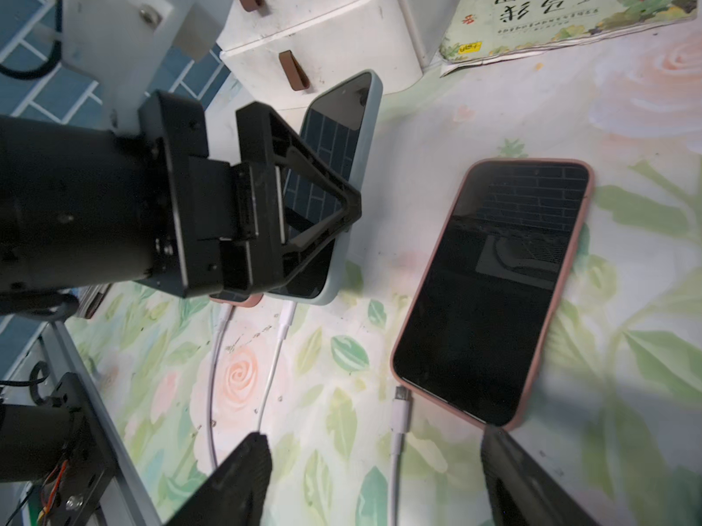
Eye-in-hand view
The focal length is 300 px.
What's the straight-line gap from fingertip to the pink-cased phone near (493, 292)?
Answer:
Around 109 mm, I'd say.
